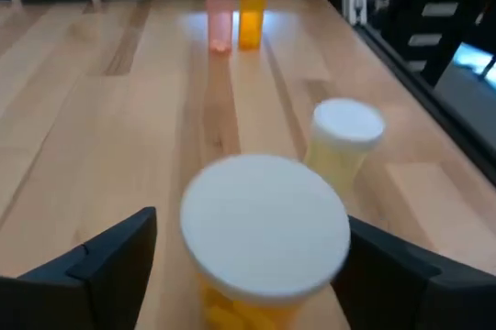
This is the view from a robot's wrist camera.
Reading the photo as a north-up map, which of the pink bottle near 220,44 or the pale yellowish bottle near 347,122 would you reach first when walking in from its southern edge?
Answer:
the pale yellowish bottle
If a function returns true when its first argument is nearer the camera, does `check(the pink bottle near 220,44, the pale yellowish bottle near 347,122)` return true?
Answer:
no
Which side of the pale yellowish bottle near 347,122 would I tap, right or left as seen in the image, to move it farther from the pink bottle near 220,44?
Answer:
left
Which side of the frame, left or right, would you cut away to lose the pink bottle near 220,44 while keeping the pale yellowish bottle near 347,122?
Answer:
left
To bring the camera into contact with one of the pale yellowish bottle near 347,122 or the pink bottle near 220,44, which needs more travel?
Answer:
the pink bottle
